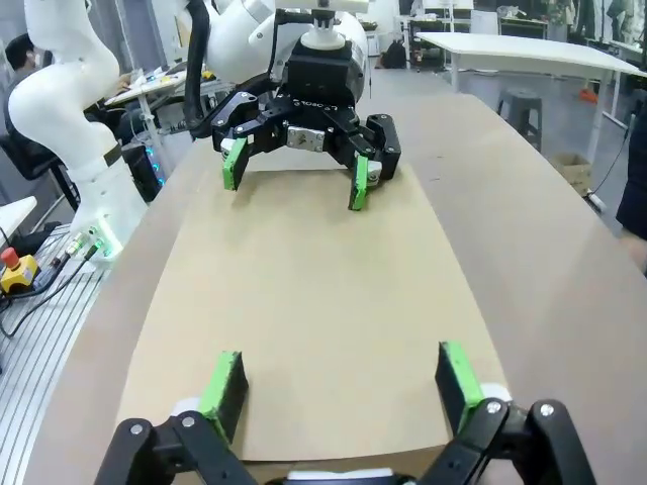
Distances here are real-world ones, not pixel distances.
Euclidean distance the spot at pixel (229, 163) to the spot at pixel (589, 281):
33 centimeters
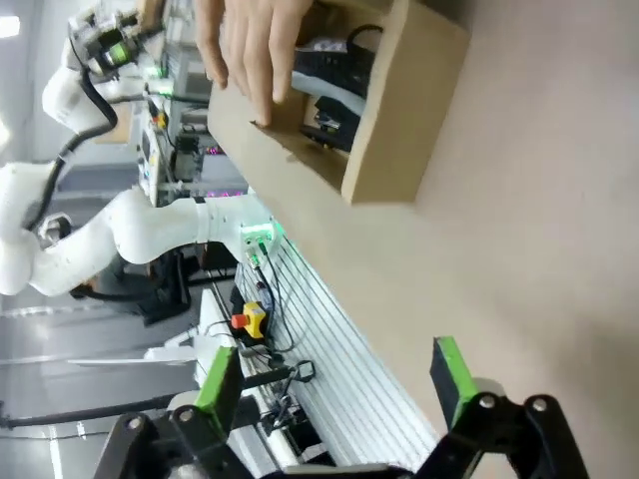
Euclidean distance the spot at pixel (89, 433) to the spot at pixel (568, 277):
358 centimeters
